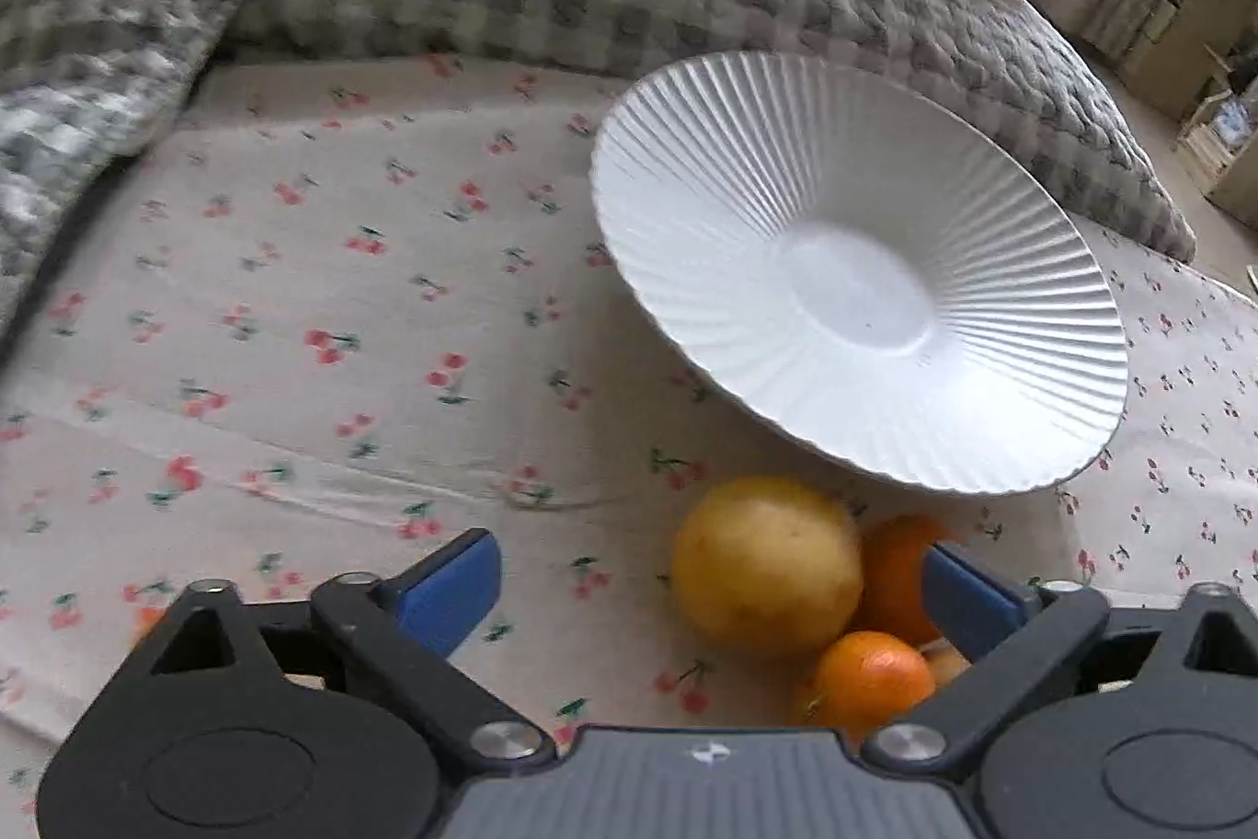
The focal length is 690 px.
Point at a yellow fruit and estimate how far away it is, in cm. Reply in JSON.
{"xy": [768, 574], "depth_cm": 15.6}
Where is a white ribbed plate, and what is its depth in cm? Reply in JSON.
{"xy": [829, 242], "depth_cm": 27.2}
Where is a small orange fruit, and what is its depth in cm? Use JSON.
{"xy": [870, 678], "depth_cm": 15.0}
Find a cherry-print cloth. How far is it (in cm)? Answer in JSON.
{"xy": [344, 329], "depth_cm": 19.6}
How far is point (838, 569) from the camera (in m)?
0.162
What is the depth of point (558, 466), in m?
0.193
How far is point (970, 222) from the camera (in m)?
0.282
